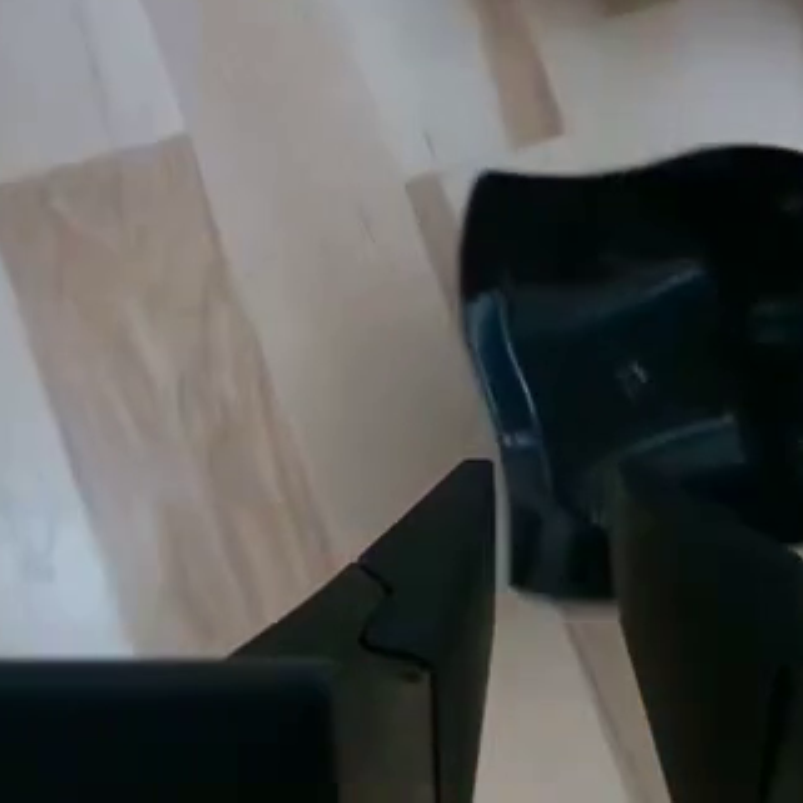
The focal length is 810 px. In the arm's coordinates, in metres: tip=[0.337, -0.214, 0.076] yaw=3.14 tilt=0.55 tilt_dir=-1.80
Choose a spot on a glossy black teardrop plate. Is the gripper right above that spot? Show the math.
Glossy black teardrop plate: pixel (669, 343)
Going straight down, the gripper lands at: (482, 508)
Offset right in the image ≈ 0.044 m
Offset up in the image ≈ 0.038 m
Image right, in the arm's axes = (cos(yaw), sin(yaw)) = (cos(3.14), sin(3.14)) = (-1.000, 0.002)
Image up, in the arm's axes = (-sin(yaw), cos(yaw)) = (-0.002, -1.000)
Move = offset right × image right + offset up × image up = 0.044 × (-1.000, 0.002) + 0.038 × (-0.002, -1.000) = (-0.044, -0.038) m
Goal = tip + move = (0.337, -0.214) + (-0.044, -0.038) = (0.293, -0.252) m
Distance to move = √((-0.044)² + (-0.038)²) = 0.058 m
Lined up (within 0.02 m)? 0.058 ≥ 0.02, so no
